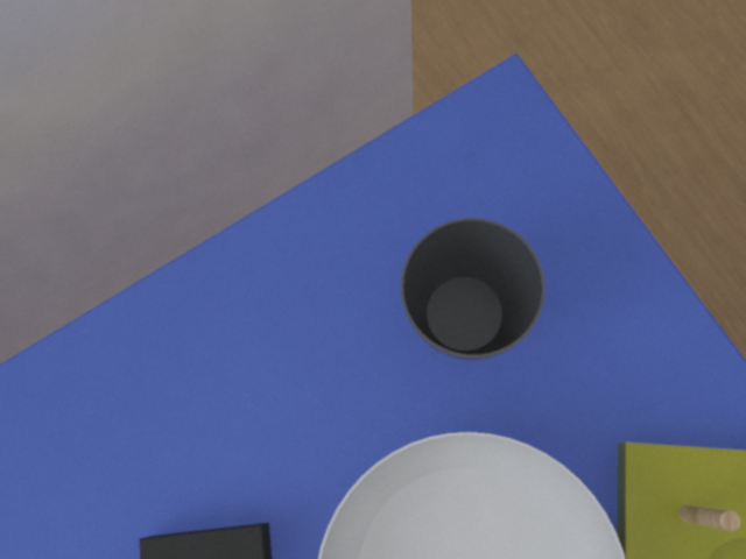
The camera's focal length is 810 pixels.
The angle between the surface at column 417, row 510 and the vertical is 90°.
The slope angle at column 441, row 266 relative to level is 77°.
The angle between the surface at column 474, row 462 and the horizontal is 52°.
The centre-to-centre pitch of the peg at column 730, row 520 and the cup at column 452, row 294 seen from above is 15.0 cm.
